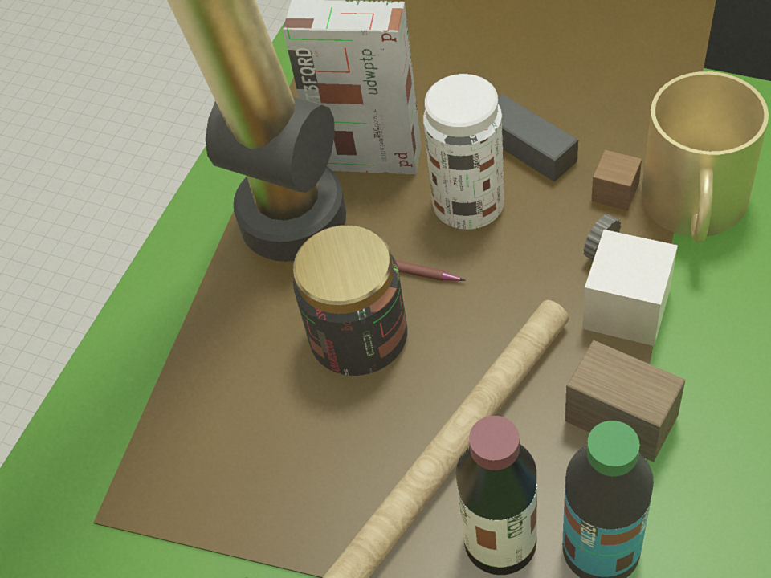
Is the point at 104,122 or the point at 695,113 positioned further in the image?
the point at 104,122

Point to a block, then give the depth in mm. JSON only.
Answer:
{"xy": [624, 396], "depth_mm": 813}

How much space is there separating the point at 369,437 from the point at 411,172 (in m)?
0.262

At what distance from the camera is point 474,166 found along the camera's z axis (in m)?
0.912

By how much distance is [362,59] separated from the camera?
91.9 cm

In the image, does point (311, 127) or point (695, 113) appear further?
point (695, 113)

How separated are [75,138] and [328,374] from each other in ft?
4.942

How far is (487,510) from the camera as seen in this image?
2.362ft

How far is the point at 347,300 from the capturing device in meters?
0.830

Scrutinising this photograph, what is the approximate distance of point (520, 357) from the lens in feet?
2.872

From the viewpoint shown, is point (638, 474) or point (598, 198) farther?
point (598, 198)

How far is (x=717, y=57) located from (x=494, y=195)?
0.460 m

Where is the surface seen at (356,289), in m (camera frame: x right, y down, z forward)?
(-0.021, 0.000, 0.834)

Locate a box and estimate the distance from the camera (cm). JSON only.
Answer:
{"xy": [358, 79], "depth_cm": 93.8}

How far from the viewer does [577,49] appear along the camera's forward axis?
3.588 ft

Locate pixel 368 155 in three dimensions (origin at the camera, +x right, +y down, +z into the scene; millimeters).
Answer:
(-15, -116, 1012)

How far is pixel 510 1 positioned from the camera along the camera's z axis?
1.142 metres

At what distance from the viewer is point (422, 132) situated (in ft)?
3.453

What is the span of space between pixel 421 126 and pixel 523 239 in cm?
16.0
